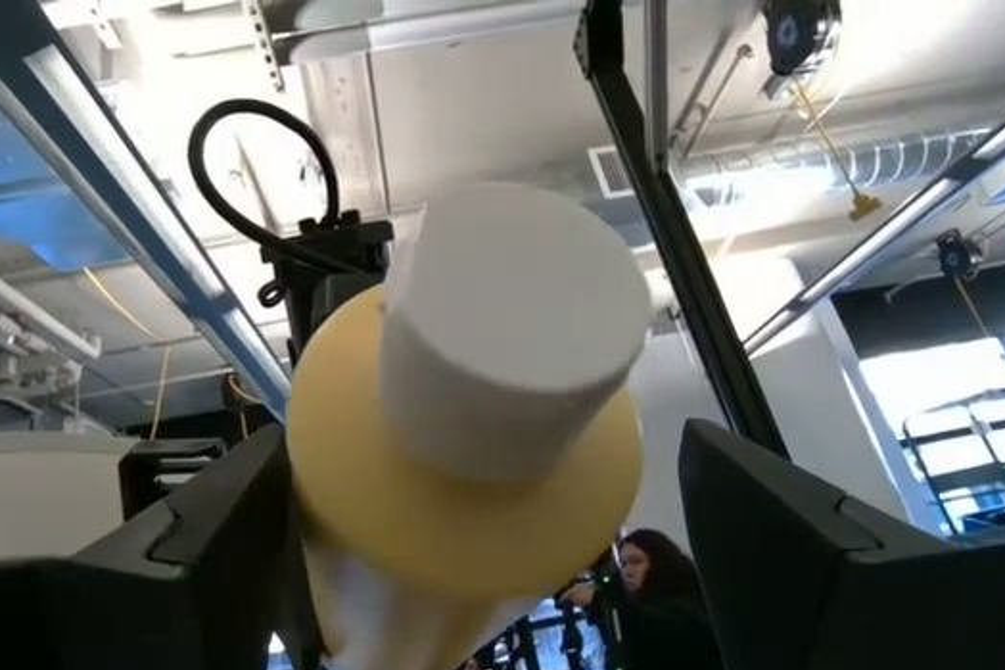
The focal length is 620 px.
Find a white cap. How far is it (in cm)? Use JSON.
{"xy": [518, 306], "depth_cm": 5.9}
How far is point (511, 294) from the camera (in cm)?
6.0
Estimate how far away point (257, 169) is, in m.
2.406
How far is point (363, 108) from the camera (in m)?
2.452
